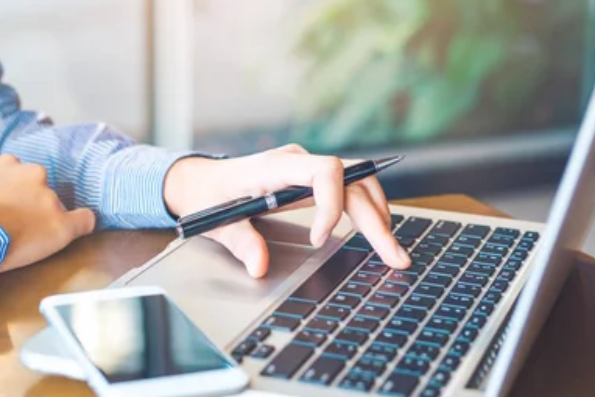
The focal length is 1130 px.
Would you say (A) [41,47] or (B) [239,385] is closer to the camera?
(B) [239,385]

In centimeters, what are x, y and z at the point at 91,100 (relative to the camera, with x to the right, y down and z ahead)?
(-53, -25, 292)

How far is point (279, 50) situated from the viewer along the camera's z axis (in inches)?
118

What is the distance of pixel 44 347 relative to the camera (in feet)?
2.34

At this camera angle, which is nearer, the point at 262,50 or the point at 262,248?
the point at 262,248

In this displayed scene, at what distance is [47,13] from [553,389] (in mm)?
2340

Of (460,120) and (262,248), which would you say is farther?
(460,120)

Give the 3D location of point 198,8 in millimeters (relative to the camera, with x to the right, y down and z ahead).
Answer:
(-253, -486, 2890)

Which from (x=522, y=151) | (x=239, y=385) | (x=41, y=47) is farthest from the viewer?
(x=522, y=151)

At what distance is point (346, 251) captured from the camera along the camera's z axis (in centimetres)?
90

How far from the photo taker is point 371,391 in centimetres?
65

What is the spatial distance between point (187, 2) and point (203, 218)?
206cm

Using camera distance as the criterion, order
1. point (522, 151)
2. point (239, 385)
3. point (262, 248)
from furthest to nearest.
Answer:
point (522, 151)
point (262, 248)
point (239, 385)

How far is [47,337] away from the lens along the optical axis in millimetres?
727

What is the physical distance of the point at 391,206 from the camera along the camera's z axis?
1031 millimetres

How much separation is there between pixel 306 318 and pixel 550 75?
2.73 metres

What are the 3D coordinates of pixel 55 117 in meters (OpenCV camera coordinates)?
(-0.62, -0.21, 2.92)

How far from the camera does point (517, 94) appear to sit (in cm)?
331

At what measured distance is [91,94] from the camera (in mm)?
2918

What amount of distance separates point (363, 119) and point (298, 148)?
2173mm

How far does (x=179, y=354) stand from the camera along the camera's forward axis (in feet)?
2.24

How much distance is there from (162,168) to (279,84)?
202 cm

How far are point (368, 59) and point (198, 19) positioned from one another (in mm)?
488
